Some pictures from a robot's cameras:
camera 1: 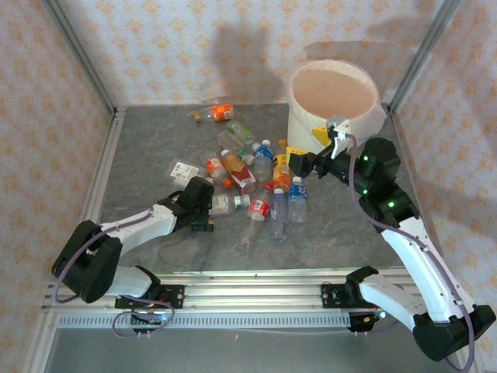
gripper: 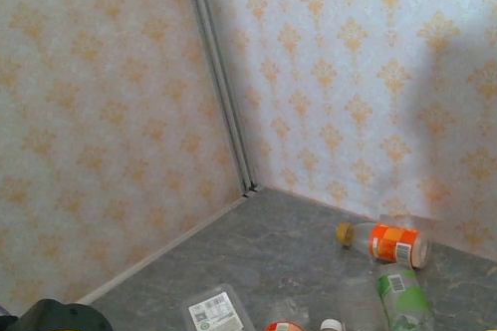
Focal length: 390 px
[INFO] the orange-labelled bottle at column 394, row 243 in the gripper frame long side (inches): 6.3
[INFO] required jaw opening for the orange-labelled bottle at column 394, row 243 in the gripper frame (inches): 2.4
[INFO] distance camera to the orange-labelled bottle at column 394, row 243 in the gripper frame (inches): 24.5
